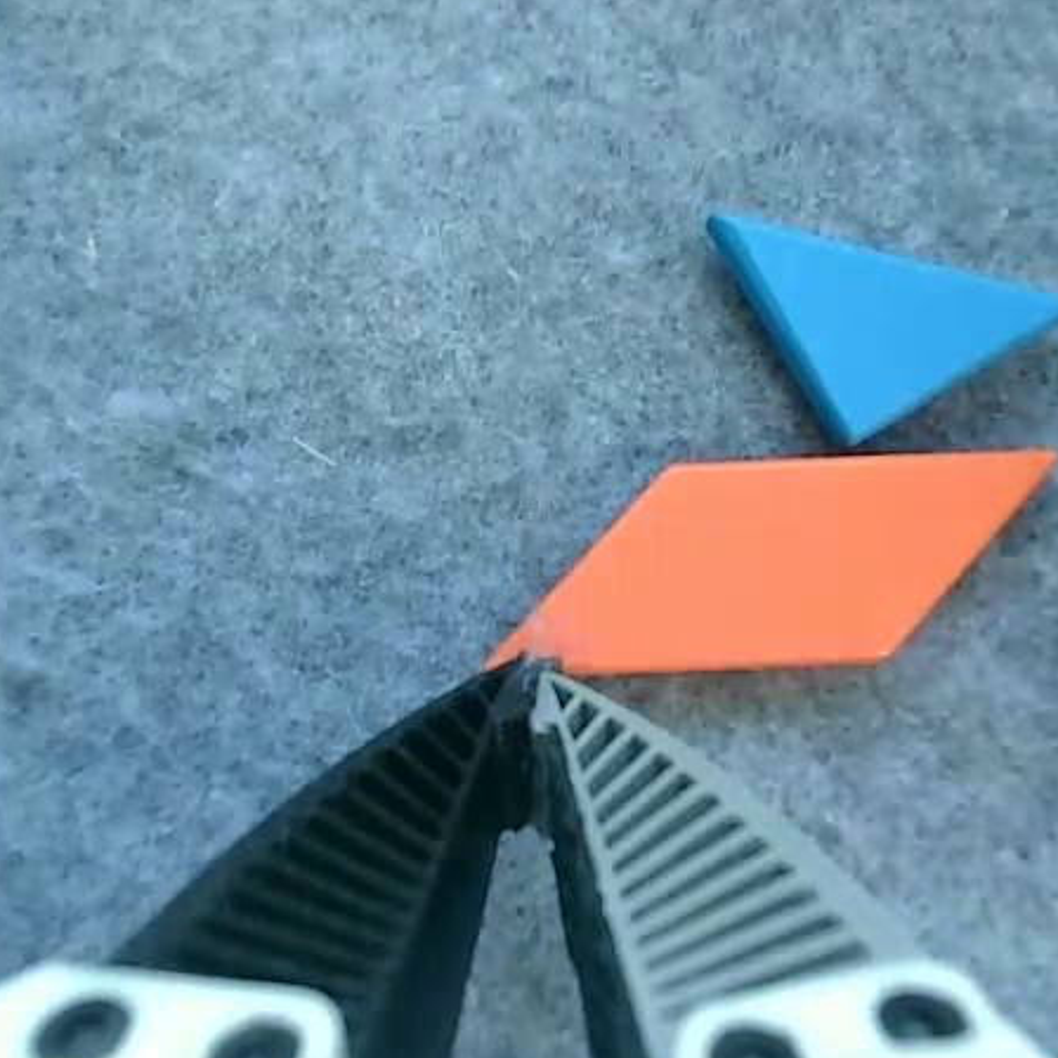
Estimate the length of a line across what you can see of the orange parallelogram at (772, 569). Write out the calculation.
Real size ≈ 2.5 cm
Opposite edges: (768, 458), (776, 666)
Size in the image = √((776 - 768)² + (666 - 458)²) = 208 px
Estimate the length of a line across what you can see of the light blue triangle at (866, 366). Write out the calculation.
Real size ≈ 2.4 cm
Opposite edges: (847, 444), (894, 254)
Size in the image = √((894 - 847)² + (444 - 254)²) = 196 px
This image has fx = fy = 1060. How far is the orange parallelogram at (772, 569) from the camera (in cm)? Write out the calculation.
Distance = focal length · real size / size in the image = 1060 · 2.5 / 208 = 12.7 cm
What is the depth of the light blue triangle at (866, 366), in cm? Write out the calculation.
Distance = focal length · real size / size in the image = 1060 · 2.4 / 196 = 13.0 cm
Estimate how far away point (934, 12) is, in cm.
14.4
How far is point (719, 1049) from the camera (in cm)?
7.2
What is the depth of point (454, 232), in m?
0.14
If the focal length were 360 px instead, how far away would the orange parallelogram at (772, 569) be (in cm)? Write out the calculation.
Distance = focal length · real size / size in the image = 360 · 2.5 / 208 = 4.3 cm
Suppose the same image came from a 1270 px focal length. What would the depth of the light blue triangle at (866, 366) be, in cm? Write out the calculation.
Distance = focal length · real size / size in the image = 1270 · 2.4 / 196 = 15.6 cm
